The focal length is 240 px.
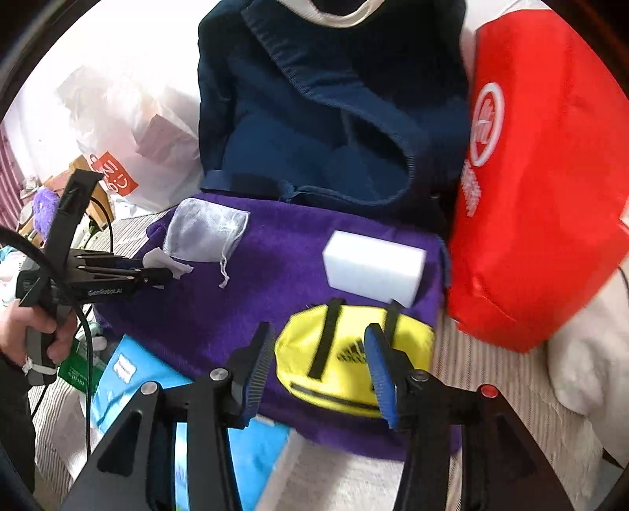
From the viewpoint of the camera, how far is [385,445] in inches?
4.55

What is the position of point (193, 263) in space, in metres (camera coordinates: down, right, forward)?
(-0.006, -0.154, 0.268)

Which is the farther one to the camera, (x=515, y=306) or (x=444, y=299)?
(x=444, y=299)

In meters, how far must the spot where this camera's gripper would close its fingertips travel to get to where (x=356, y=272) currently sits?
0.084

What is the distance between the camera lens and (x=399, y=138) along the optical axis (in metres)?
0.156

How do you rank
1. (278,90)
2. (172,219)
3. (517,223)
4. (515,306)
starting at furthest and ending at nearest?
(172,219)
(278,90)
(515,306)
(517,223)

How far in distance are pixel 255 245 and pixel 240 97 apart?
0.228 m

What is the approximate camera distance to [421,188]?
0.601 ft

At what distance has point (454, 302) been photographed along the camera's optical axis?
0.192m

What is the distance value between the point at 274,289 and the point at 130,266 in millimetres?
172

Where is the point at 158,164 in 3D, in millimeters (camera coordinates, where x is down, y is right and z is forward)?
(-165, -255, 298)

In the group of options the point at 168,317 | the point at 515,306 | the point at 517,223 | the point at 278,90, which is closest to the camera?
the point at 517,223

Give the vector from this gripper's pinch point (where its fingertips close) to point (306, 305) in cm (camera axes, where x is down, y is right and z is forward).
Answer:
(-0.2, -1.3, 9.5)

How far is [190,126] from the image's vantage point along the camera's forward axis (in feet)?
1.219

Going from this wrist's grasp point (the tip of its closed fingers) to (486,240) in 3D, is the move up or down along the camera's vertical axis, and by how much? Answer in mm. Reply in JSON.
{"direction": "up", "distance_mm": 56}

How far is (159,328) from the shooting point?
0.208m

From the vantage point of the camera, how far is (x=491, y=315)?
15.6 centimetres

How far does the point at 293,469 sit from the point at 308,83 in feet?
1.069

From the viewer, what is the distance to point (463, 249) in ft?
0.613

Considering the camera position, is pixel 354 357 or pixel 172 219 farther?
pixel 172 219

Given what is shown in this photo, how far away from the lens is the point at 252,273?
253mm

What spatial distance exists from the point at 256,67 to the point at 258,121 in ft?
0.280

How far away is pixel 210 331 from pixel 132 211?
1.123ft

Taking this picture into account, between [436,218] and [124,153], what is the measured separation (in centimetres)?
43.4

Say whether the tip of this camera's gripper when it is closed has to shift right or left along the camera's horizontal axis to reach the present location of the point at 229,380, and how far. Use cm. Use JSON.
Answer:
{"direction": "left", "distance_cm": 3.2}

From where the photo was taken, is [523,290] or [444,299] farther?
[444,299]

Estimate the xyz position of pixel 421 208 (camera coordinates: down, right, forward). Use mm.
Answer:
(-59, 102, 220)
